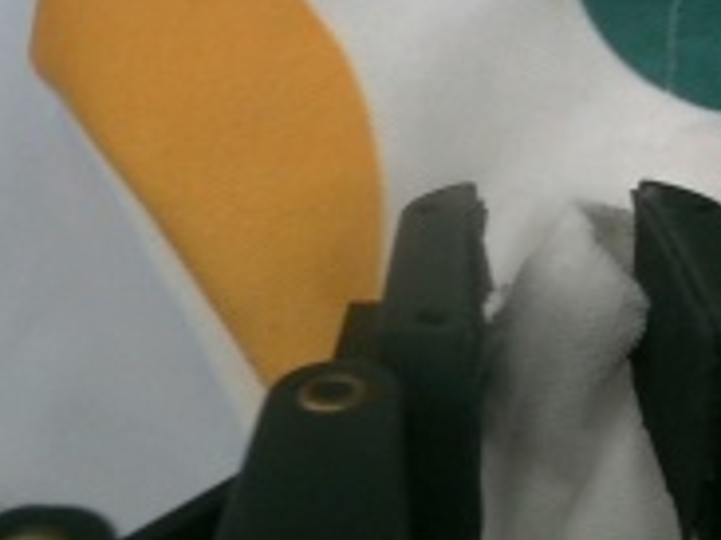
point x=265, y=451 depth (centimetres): 7
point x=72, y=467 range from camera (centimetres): 19
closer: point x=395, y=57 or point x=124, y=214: point x=395, y=57
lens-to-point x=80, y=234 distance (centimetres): 21
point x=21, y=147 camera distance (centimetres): 21
